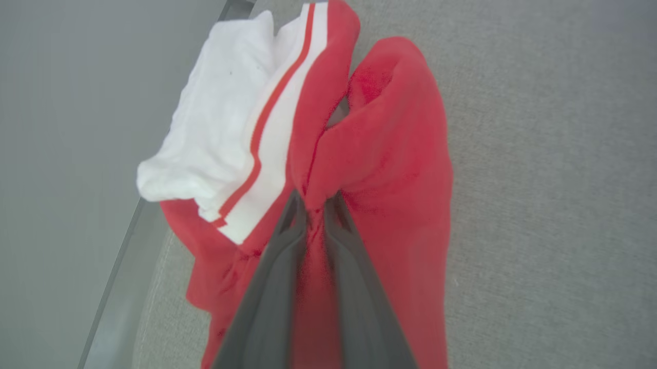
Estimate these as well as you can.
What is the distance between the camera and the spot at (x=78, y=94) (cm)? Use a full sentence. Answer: Looking through the camera, the spot at (x=78, y=94) is about 31 centimetres away.
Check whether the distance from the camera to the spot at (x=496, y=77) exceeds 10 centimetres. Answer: Yep
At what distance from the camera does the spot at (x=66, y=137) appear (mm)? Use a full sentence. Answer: Seen from the camera, the spot at (x=66, y=137) lies at a depth of 309 millimetres.
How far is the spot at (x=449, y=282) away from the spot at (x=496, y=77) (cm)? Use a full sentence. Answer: Going straight from the spot at (x=449, y=282) to the spot at (x=496, y=77) covers 16 centimetres.
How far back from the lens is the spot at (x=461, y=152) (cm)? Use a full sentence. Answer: The distance from the camera to the spot at (x=461, y=152) is 18 centimetres.
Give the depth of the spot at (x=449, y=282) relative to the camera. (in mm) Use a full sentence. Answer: The estimated depth of the spot at (x=449, y=282) from the camera is 172 millimetres.
